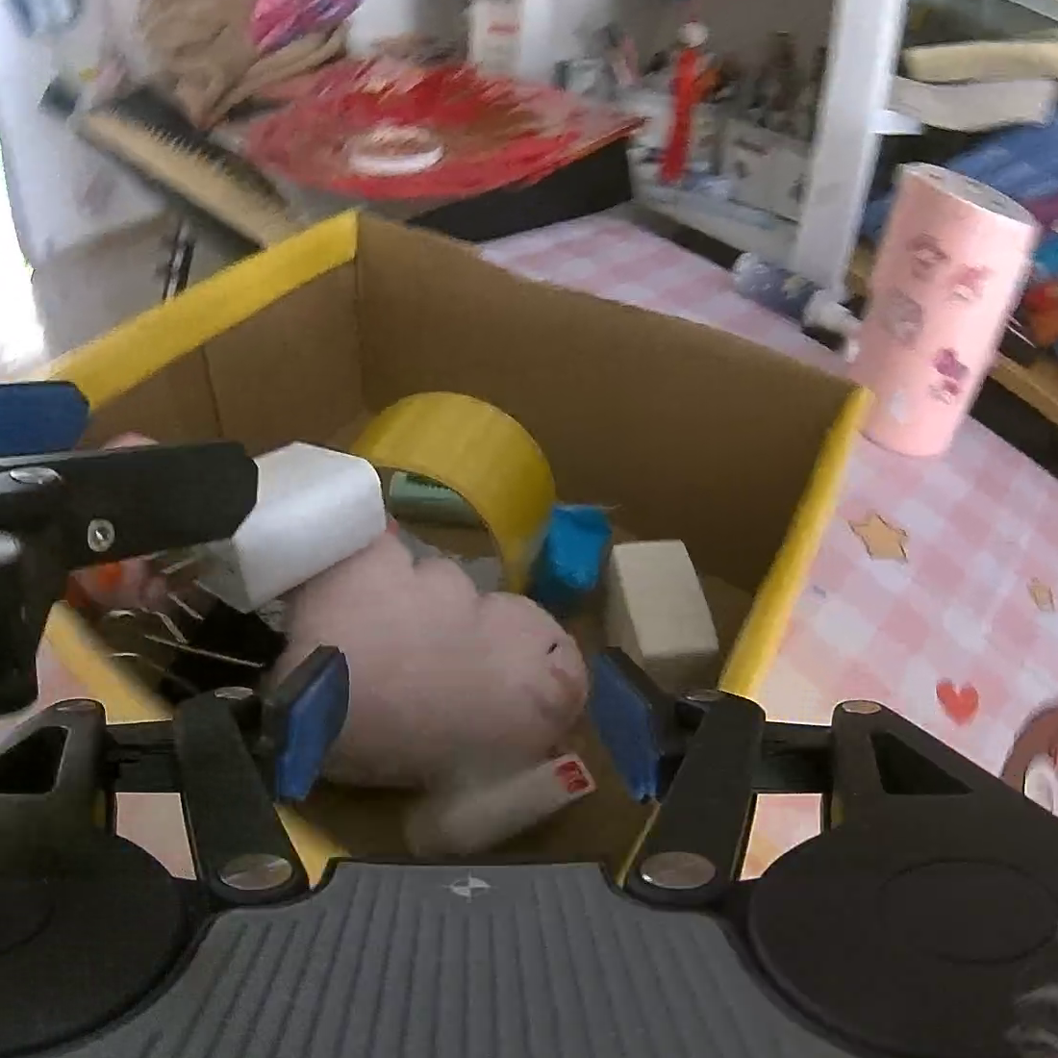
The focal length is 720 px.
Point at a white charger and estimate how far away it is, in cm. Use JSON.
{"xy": [308, 520], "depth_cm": 19.0}
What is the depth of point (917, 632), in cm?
28.5
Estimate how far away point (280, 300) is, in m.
0.298
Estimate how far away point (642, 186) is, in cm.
64.9
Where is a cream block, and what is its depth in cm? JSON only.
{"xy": [659, 613], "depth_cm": 24.6}
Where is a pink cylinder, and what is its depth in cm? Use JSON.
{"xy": [943, 315], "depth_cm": 31.6}
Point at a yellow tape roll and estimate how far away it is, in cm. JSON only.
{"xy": [456, 450], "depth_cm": 23.6}
